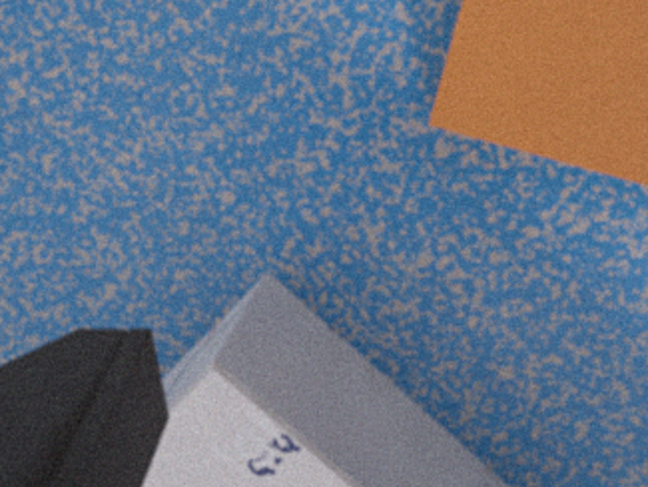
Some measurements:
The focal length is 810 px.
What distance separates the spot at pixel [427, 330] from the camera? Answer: around 146 mm
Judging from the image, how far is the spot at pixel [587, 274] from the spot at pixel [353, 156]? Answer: around 45 mm
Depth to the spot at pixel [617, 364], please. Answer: around 142 mm
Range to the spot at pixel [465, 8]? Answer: around 117 mm
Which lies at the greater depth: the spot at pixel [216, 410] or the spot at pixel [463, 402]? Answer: the spot at pixel [463, 402]
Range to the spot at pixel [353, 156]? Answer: around 137 mm
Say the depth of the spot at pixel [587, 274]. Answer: around 137 mm
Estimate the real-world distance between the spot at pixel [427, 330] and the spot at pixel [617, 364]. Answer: around 34 mm
